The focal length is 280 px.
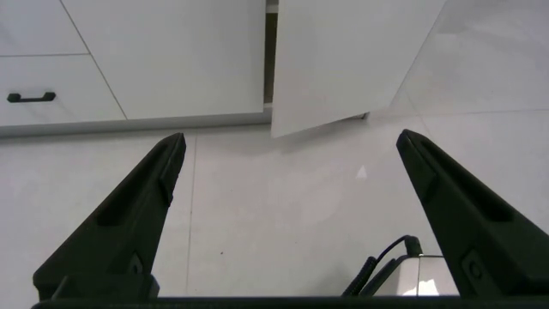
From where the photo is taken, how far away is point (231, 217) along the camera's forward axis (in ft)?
2.34

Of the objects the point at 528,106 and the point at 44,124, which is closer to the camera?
the point at 44,124

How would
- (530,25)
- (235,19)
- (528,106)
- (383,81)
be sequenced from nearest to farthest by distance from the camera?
(235,19) < (383,81) < (528,106) < (530,25)

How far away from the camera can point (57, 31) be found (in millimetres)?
559

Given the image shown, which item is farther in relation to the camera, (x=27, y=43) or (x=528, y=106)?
(x=528, y=106)

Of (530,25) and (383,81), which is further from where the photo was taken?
(530,25)

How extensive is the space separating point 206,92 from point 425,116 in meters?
0.74

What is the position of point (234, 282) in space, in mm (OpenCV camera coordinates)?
(-86, 275, 623)

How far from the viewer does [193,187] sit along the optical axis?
759mm

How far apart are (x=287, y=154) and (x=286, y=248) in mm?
279

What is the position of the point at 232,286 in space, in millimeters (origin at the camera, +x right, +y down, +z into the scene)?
(-91, 280, 618)

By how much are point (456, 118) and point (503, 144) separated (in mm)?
162

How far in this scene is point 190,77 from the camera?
671 mm

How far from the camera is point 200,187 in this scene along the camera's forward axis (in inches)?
29.91

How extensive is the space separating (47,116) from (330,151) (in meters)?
0.77

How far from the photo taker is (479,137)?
3.036ft

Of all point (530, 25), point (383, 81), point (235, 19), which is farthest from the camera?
point (530, 25)

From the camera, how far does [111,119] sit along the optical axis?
2.473 feet

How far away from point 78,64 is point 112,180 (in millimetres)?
304

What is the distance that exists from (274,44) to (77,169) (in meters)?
0.64

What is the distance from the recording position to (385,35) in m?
0.64

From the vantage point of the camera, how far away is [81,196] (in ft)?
2.40

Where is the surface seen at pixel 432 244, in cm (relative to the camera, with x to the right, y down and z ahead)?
(39.5, 21.1, 69.3)
